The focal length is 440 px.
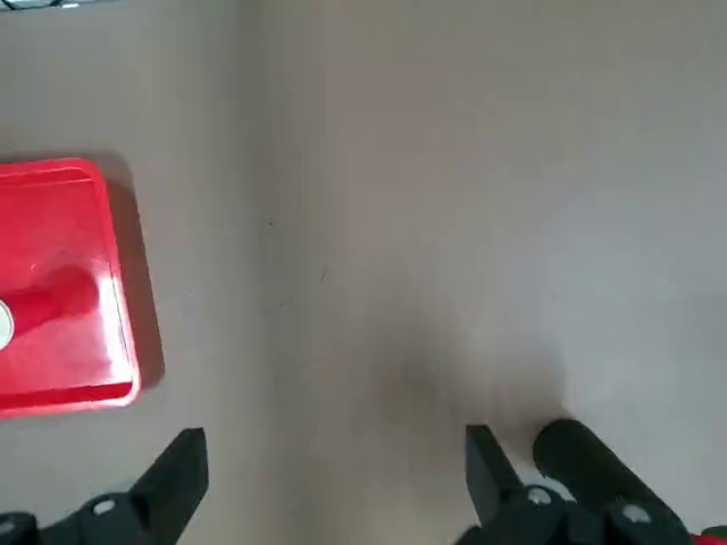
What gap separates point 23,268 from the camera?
598 millimetres

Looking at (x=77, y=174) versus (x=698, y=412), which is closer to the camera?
(x=77, y=174)

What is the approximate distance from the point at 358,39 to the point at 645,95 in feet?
1.231

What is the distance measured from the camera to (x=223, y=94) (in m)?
0.564

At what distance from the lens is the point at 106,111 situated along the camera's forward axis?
0.568 m

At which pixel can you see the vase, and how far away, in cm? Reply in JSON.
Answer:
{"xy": [581, 459], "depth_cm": 51.6}

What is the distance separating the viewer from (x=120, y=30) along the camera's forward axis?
1.817 feet

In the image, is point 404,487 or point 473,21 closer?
point 473,21

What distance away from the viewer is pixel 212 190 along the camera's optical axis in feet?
1.909

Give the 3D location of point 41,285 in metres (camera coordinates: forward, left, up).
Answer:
(0.601, 0.446, -0.015)

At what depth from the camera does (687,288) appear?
59.6 centimetres

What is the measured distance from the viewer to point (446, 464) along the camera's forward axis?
2.089ft

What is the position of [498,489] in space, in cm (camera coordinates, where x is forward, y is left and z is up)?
(10.5, -3.2, -5.2)

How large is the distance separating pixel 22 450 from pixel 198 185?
472mm

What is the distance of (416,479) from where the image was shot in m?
0.641

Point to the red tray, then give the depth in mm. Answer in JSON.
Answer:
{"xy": [68, 362], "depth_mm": 618}

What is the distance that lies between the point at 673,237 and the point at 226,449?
68.7 cm

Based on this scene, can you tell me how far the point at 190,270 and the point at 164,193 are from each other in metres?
0.108

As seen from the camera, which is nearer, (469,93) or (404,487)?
(469,93)
